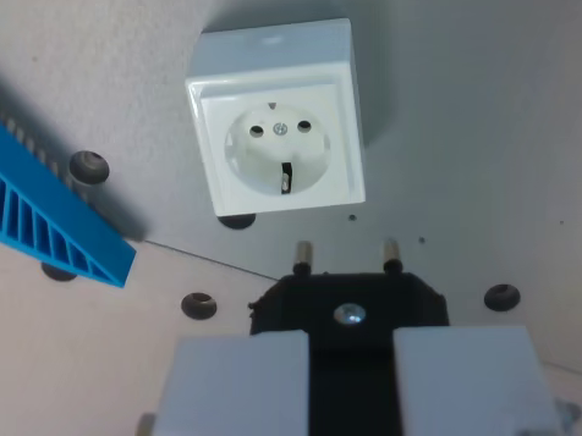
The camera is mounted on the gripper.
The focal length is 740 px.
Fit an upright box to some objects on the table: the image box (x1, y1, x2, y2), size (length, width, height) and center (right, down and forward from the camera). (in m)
- white power socket: [186, 20, 366, 216]; [0.061, 0.061, 0.050]; [-0.003, -0.043, 0.295] m

